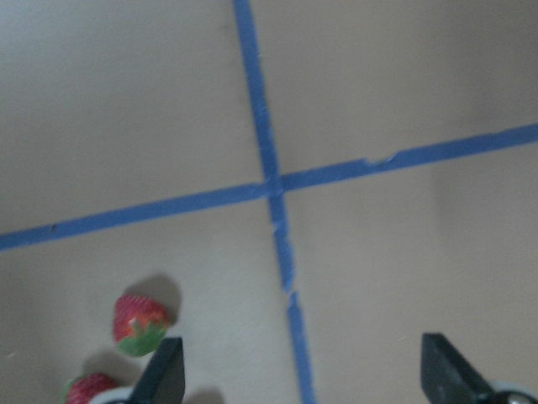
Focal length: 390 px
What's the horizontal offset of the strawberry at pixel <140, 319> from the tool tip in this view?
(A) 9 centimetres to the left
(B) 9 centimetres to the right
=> A
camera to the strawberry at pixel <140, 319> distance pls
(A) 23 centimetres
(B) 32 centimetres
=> A
